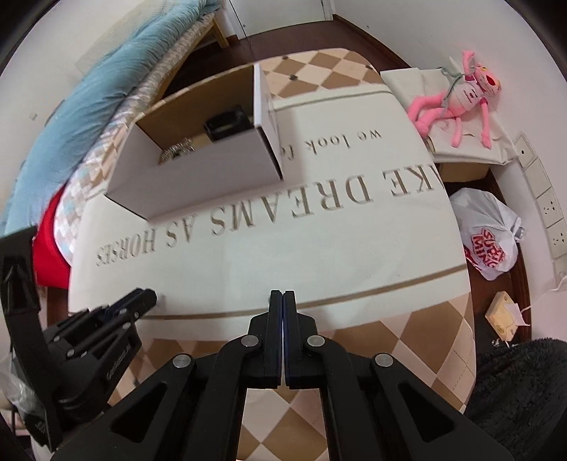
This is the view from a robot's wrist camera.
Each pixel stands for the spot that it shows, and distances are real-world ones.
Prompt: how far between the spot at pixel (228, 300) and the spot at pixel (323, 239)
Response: 95 millimeters

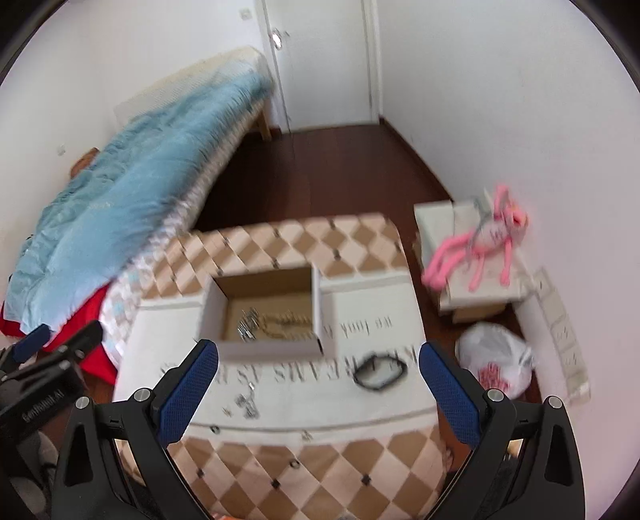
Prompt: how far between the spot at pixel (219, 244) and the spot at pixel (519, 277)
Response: 906 millimeters

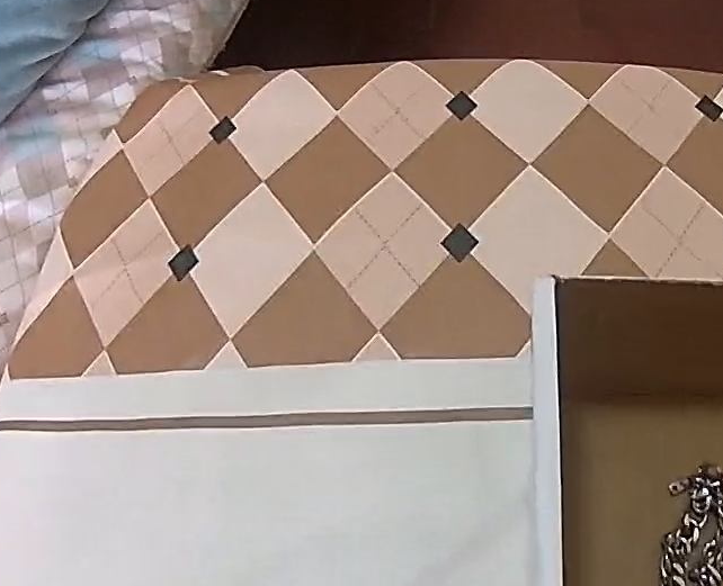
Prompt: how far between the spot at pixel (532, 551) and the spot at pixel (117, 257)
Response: 227 millimeters

